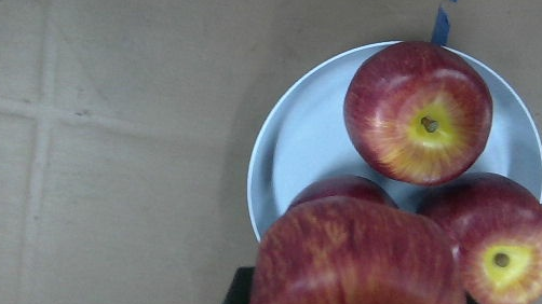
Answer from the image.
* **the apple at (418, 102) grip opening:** 0.075 metres
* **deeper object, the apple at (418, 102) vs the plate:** the plate
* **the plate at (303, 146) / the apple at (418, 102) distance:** 0.094 metres
